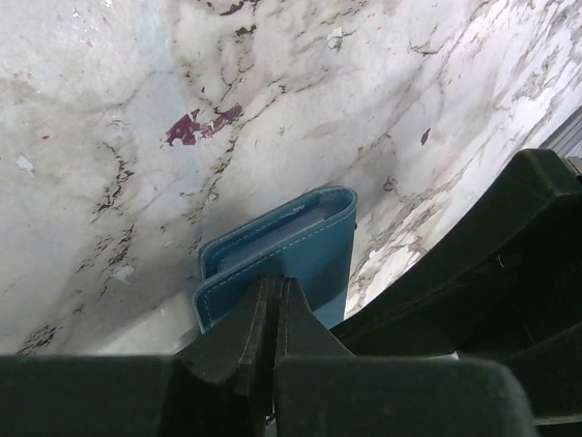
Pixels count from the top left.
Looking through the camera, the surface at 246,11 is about 10.9 cm away.
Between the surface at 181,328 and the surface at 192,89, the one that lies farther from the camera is the surface at 181,328.
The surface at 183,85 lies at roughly 10.6 cm from the camera.
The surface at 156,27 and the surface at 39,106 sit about 3.1 cm from each other.
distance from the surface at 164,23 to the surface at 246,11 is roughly 2.4 cm
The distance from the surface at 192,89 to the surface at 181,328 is 9.1 cm.
